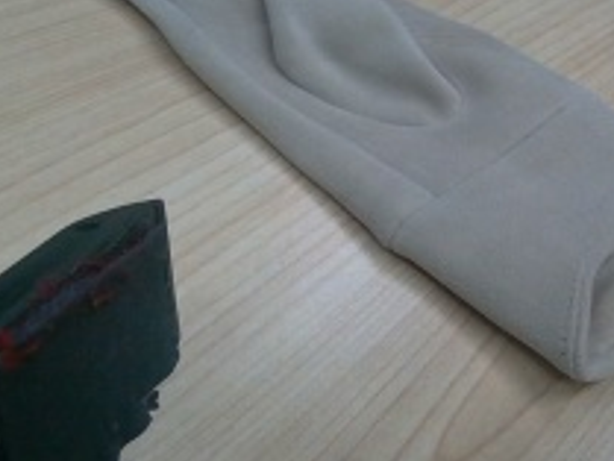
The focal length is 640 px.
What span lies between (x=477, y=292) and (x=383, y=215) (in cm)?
3.4

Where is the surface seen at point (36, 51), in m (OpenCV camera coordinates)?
(-0.084, -0.057, 0.216)

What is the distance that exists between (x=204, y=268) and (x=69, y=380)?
0.291 ft

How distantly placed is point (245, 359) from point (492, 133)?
0.102m

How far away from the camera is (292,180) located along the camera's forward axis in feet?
0.587

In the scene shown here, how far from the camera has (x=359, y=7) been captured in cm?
20.9

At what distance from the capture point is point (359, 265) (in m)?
0.161

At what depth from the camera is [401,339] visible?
0.147 metres

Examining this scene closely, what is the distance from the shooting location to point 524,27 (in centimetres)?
23.1

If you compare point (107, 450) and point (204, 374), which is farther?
point (204, 374)

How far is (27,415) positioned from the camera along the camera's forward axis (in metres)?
0.066

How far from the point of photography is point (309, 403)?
5.40 inches

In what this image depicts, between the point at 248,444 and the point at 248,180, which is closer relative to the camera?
the point at 248,444

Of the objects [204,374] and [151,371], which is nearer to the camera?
[151,371]

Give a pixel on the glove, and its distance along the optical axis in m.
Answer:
(409, 107), 0.199 m

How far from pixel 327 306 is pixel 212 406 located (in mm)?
34

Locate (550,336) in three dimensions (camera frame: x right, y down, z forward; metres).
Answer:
(0.054, 0.024, 0.136)

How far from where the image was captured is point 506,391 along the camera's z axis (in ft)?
0.451
